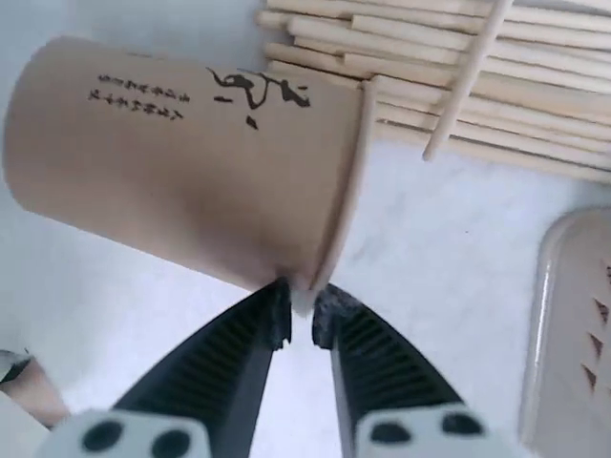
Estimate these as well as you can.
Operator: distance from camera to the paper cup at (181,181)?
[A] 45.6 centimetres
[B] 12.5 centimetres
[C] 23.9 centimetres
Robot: B
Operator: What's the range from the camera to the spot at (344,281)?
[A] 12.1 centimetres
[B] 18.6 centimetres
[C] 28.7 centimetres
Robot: B
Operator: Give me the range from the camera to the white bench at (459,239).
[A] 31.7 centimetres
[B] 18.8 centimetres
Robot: B
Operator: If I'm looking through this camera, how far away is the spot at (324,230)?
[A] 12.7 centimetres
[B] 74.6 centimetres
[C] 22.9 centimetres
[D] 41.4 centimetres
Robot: A
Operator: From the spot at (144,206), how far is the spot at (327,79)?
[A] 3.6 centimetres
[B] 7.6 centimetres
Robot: B
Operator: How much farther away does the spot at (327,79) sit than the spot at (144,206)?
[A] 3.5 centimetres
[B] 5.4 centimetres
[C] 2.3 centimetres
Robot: C
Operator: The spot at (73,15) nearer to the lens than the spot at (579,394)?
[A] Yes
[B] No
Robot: A
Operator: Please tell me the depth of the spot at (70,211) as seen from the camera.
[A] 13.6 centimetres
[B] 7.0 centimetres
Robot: A
